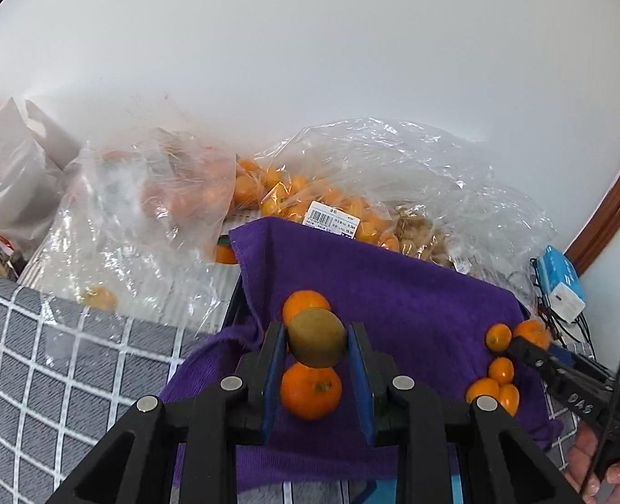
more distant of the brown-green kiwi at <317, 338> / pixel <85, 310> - Pixel <85, 310>.
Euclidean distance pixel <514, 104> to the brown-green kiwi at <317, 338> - 429 mm.
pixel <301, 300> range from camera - 214 mm.
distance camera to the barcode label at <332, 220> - 300 mm.
